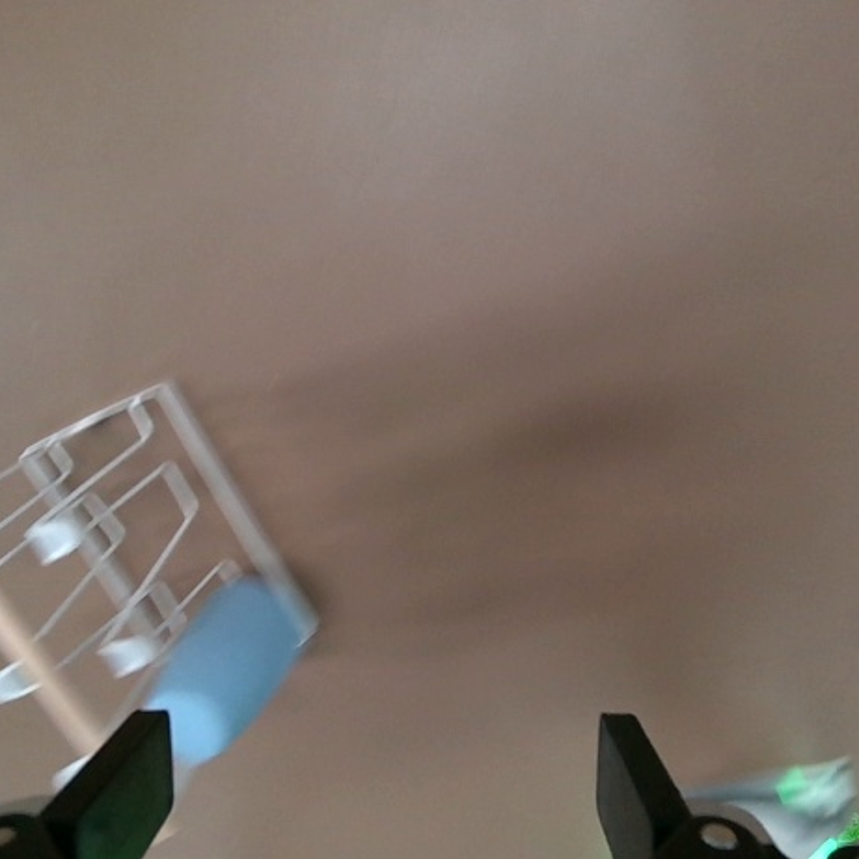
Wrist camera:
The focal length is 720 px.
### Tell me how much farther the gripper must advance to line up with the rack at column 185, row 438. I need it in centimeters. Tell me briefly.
36.7 cm ahead.

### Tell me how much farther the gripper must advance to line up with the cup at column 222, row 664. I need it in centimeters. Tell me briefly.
28.9 cm ahead.

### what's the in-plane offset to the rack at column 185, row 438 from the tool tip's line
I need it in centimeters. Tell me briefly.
The offset is 17.2 cm left and 4.2 cm up.

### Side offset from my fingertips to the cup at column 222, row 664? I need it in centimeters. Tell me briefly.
12.6 cm left, more or less.

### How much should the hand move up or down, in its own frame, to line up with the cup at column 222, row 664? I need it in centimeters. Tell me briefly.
Shift 9.7 cm down.

